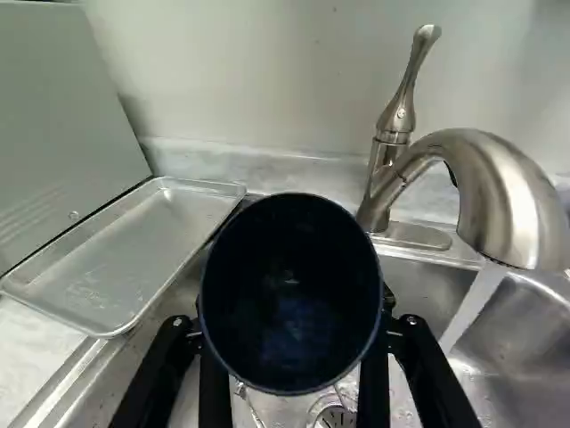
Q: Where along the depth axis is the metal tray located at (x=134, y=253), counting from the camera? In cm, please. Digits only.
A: 33.7
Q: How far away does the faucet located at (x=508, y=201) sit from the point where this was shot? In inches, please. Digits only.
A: 4.4
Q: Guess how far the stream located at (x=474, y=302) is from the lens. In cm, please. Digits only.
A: 14.2
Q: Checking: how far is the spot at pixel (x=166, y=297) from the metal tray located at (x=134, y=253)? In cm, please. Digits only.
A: 10.8
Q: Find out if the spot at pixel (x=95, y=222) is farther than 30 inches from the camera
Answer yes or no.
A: no
